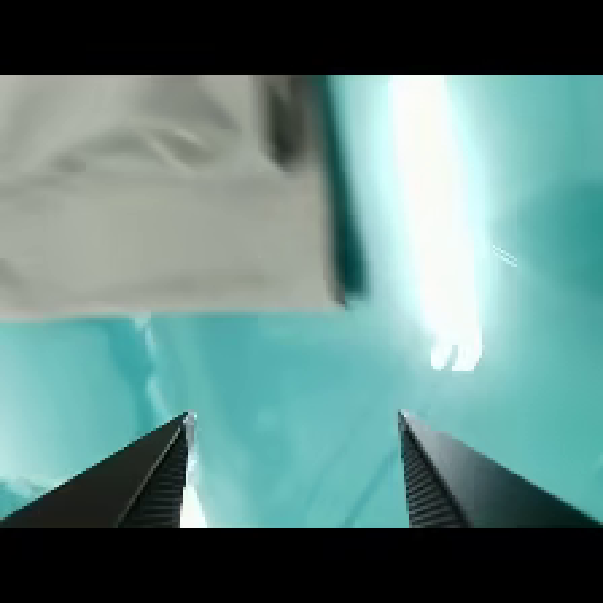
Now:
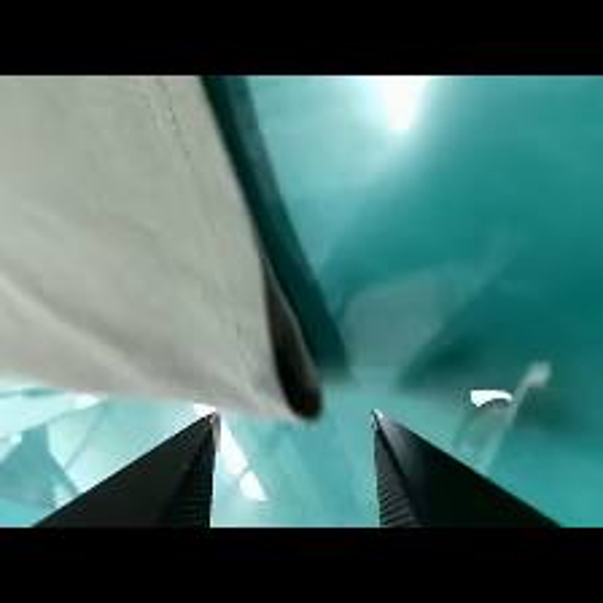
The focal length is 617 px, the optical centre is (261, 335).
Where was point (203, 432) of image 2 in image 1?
on the gripper
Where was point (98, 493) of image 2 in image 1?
on the gripper
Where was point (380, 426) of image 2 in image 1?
on the gripper
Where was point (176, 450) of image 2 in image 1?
on the gripper
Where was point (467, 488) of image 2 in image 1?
on the gripper
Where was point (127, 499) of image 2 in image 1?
on the gripper
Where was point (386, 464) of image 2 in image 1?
on the gripper
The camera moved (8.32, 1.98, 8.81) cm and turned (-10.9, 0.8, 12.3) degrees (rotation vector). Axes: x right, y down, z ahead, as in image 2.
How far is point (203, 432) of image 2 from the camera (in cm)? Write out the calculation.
Same point in image 1: it moves with the camera, so can't triangulate
Estimated depth: about 15.2 cm
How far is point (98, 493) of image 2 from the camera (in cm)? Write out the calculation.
Same point in image 1: it moves with the camera, so can't triangulate
Estimated depth: about 11.8 cm
